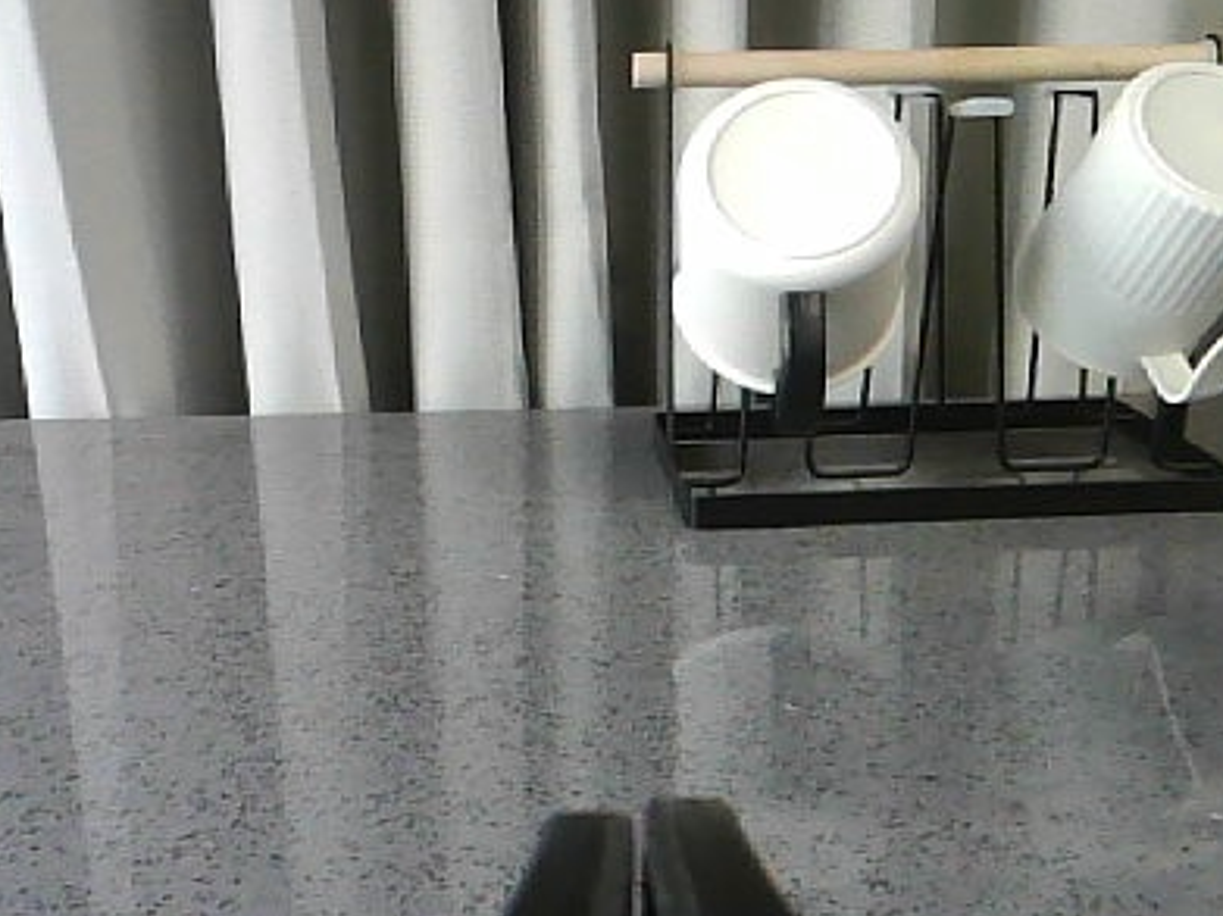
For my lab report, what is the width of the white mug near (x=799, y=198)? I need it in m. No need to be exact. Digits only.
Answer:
0.08
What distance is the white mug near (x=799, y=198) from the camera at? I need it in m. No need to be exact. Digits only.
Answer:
0.54
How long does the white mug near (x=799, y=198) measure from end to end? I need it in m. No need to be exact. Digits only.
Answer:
0.12
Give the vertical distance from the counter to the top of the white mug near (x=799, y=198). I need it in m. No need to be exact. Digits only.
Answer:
0.16
